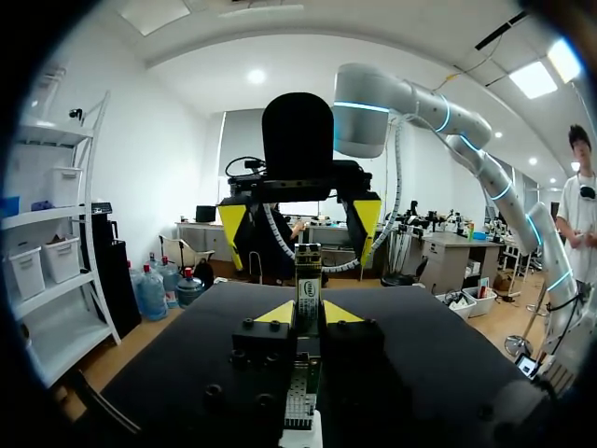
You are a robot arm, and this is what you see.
Quick one: depth of the module near [308, 279]? Use feet. Answer: around 0.3 ft
Depth reading at pixel [159, 303]? Use feet. Answer: around 4.1 ft
Find the distance between pixel [336, 121] and the camera. Use feet. Answer: around 1.0 ft
Give the range difference of pixel [391, 154] relative to pixel [448, 88]. Use feet. Answer: around 4.4 ft
What's the distance between pixel [201, 112] and the module near [308, 279]? Use feet. Answer: around 11.5 ft
Is distance camera to pixel [380, 176] smaller than 22 ft? Answer: yep
